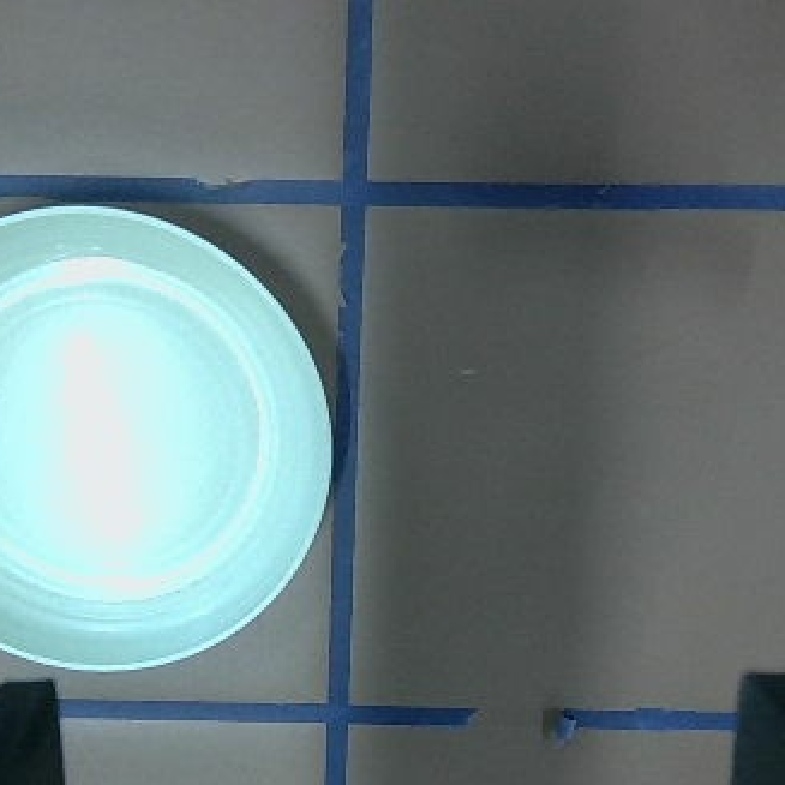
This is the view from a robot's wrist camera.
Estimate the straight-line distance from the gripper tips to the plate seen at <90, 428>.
Approximately 335 mm.
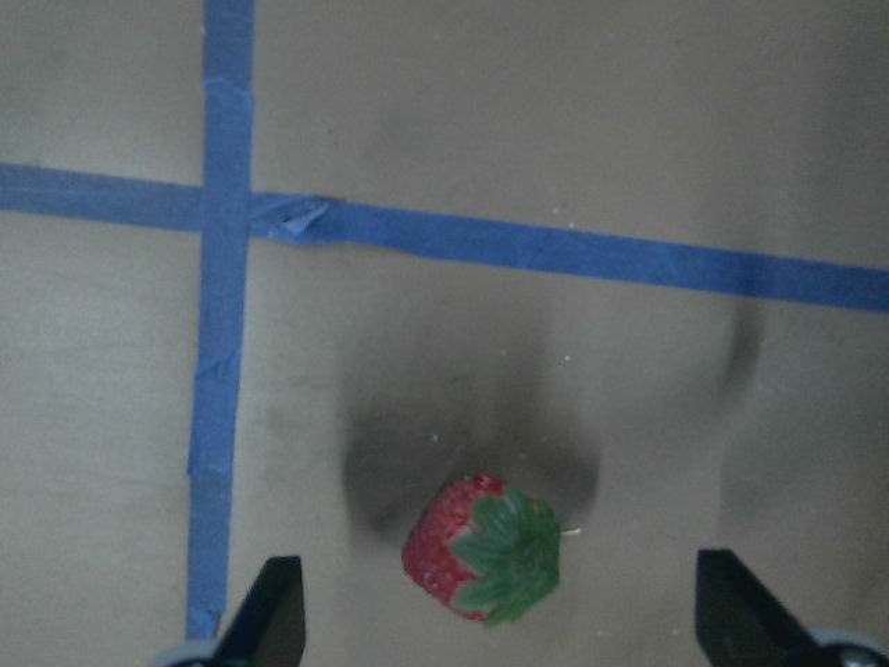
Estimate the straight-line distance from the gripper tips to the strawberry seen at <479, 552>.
Approximately 29 mm.
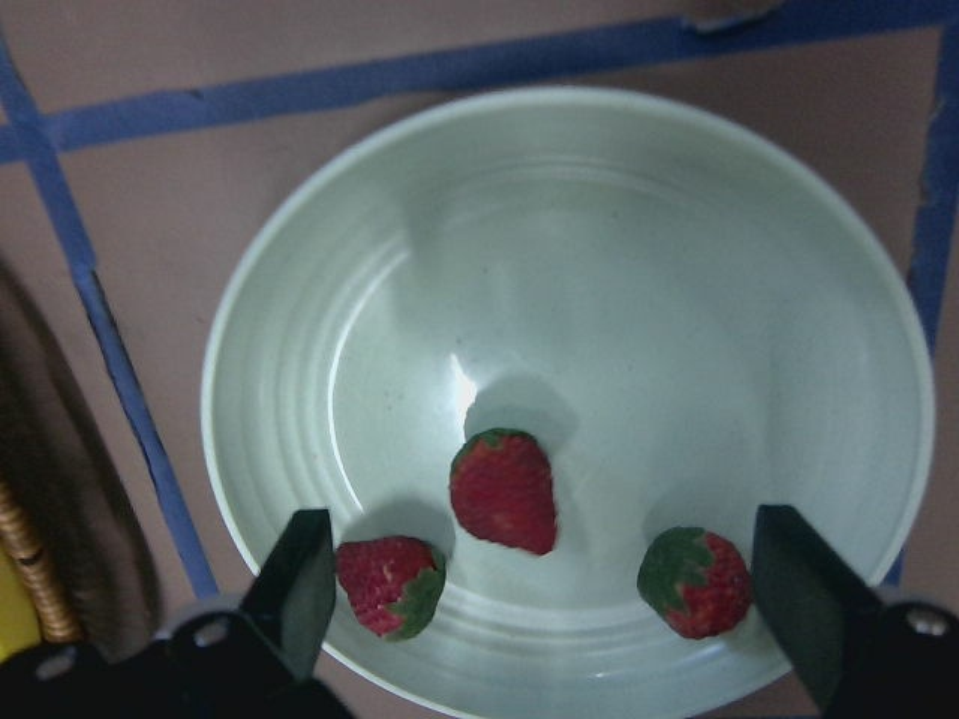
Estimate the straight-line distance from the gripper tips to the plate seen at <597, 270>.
Approximately 69 mm.
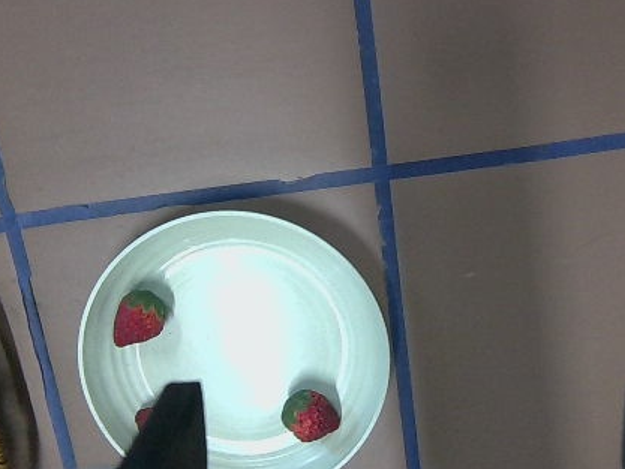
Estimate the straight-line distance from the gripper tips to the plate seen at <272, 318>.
Approximately 303 mm.
